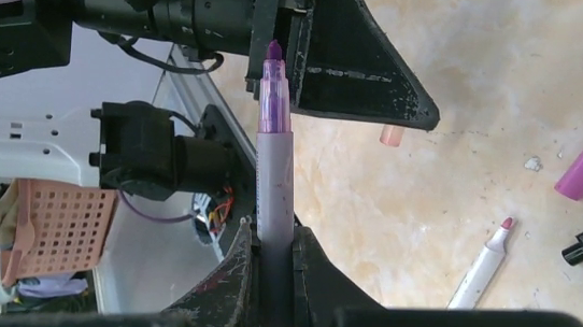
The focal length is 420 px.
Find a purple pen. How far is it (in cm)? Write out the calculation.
Location: (274, 138)
Endpoints: (257, 214), (292, 214)
Apparent span = 292 - 257 = 35 px
Physical span ≈ 1.0 cm
Depth = focal length · physical span / apparent span = 420 · 1.0 / 35 = 12.0 cm
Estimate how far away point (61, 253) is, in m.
0.84
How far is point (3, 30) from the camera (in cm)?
20.0
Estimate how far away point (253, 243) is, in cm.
12.0
